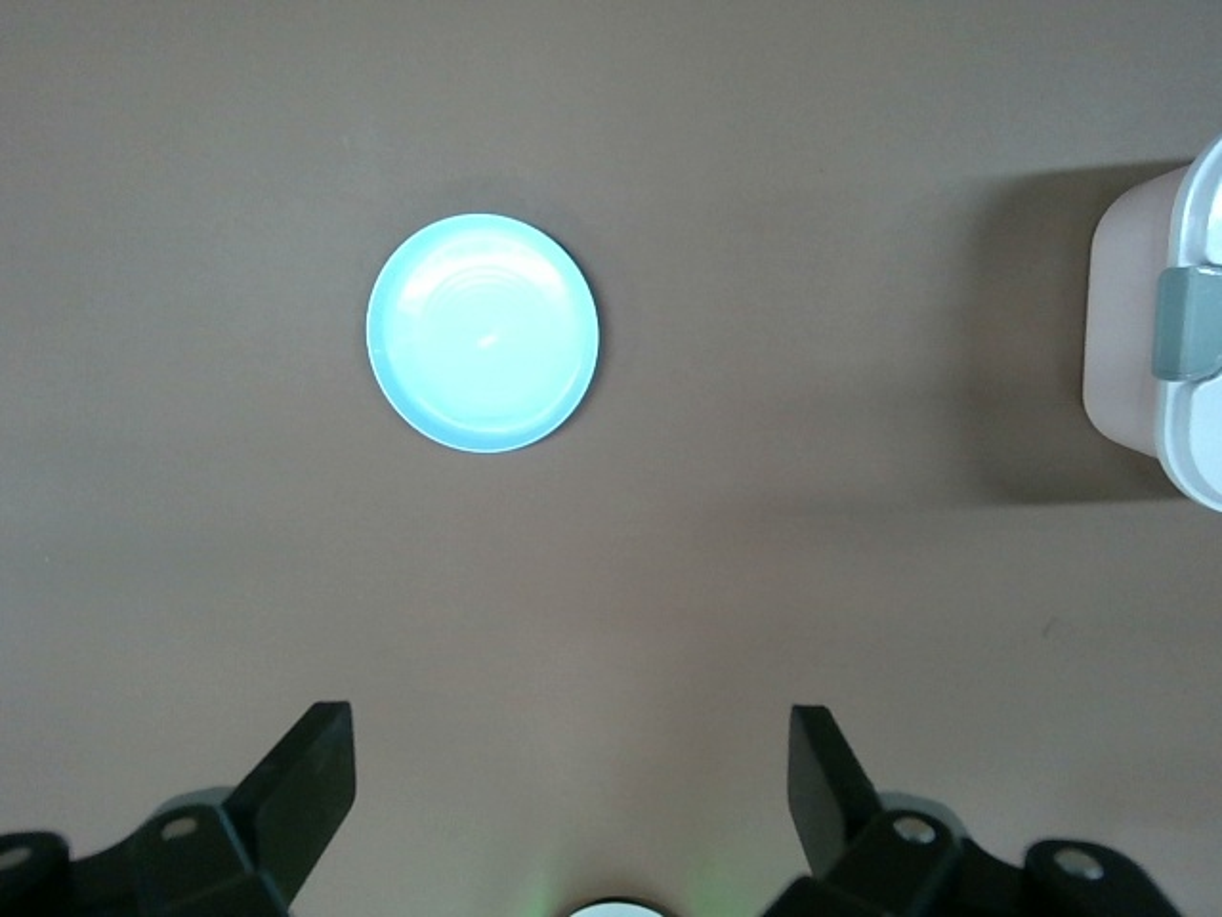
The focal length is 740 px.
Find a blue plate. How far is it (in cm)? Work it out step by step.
Location: (482, 335)
Endpoints: (483, 214), (483, 453)
Span in the image = 453 − 214 = 239 px
Real span ≈ 18.5 cm
Depth = focal length × real span ÷ span in the image = 740 × 18.5 ÷ 239 = 57.3 cm
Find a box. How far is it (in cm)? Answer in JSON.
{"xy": [1165, 308], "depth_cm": 42.5}
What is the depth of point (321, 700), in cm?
67.2
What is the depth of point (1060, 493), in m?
0.596
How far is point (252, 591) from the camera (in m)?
0.653
